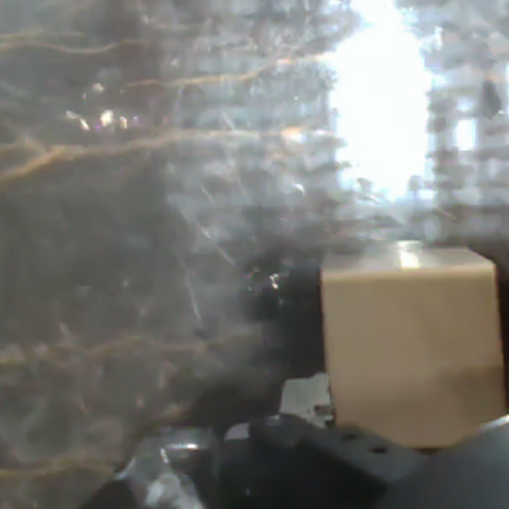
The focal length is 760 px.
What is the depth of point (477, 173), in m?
0.248
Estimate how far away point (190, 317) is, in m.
0.253
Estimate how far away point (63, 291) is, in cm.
25.5
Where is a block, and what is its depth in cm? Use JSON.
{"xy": [411, 340], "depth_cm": 18.1}
